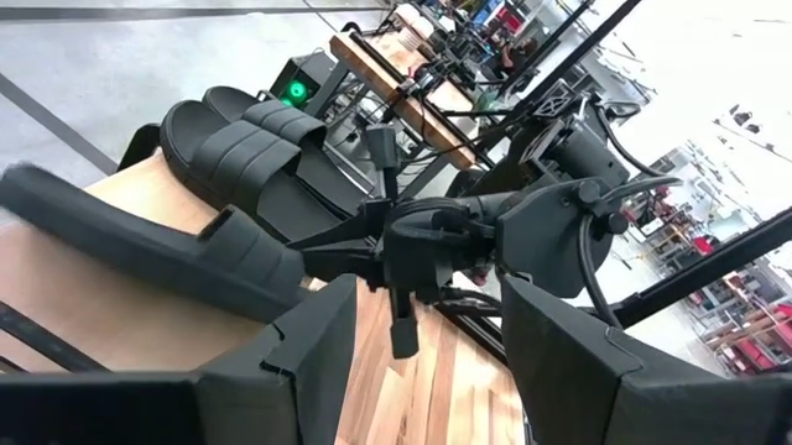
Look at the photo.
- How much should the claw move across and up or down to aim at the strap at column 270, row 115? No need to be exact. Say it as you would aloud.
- sixteen centimetres left, then two centimetres up
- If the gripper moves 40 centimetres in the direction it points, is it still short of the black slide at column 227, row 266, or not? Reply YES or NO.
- NO
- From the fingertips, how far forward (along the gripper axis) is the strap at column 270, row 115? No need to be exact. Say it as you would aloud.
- thirty-seven centimetres
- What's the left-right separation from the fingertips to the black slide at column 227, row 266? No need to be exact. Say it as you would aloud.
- fifteen centimetres left
